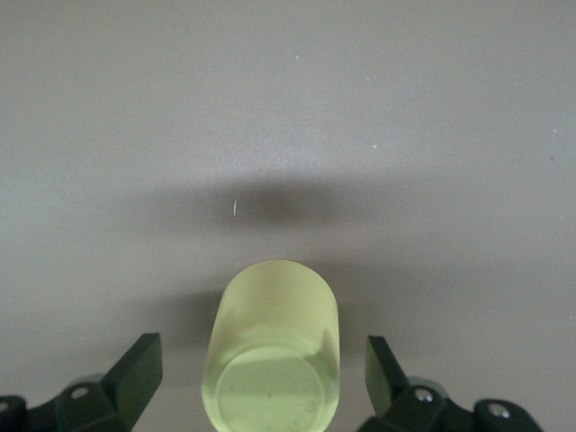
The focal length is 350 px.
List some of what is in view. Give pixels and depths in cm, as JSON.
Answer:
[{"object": "yellow cup", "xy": [273, 347], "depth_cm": 13.5}]

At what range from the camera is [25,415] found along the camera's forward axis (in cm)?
10.2

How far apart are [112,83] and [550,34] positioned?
264 mm

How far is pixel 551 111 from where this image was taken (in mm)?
211

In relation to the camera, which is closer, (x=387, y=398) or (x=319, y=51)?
(x=387, y=398)

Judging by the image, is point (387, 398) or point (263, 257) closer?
point (387, 398)

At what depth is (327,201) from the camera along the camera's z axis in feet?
0.71

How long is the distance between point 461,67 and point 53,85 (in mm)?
246

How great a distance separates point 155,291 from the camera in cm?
22.1

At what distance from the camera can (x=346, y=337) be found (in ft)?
0.73

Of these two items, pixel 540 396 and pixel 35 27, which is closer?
pixel 35 27

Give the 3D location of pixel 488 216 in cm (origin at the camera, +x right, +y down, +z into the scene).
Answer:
(12.4, -0.1, 21.7)

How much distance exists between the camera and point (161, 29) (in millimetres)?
205

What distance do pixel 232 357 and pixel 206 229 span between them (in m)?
0.10

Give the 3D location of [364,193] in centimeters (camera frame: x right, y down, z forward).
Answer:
(4.6, -1.4, 21.5)

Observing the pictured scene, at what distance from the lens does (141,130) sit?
21.1cm

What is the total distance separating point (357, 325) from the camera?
0.22m

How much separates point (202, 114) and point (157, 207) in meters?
0.06
